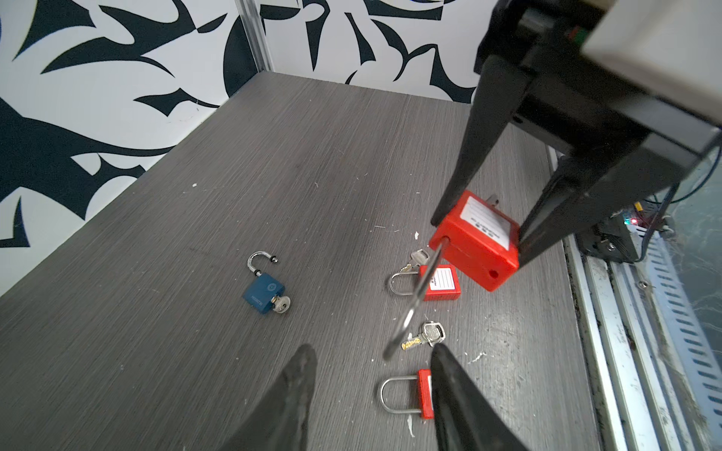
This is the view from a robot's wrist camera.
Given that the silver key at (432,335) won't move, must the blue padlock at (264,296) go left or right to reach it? right
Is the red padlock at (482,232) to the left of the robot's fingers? no
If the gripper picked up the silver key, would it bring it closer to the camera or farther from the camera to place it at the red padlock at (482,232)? closer
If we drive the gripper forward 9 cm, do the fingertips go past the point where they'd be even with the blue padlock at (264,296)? no
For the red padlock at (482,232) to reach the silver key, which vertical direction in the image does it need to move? down
